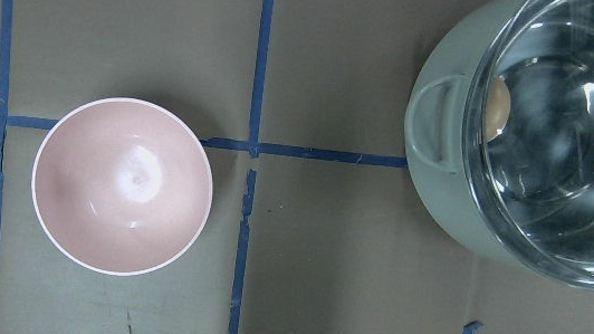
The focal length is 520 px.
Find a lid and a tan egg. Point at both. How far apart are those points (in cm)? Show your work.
Lid: at (528, 127), depth ~ 46.1 cm
Tan egg: at (498, 99), depth ~ 42.6 cm
Gap across the image ~ 4.8 cm
Depth gap = 46.1 - 42.6 = 3.5 cm
Distance = sqrt(gap across the image**2 + depth gap**2) = sqrt(4.8**2 + 3.5**2) = 5.9 cm
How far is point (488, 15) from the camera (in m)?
0.398
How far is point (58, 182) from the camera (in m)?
0.458
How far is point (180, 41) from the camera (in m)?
0.486
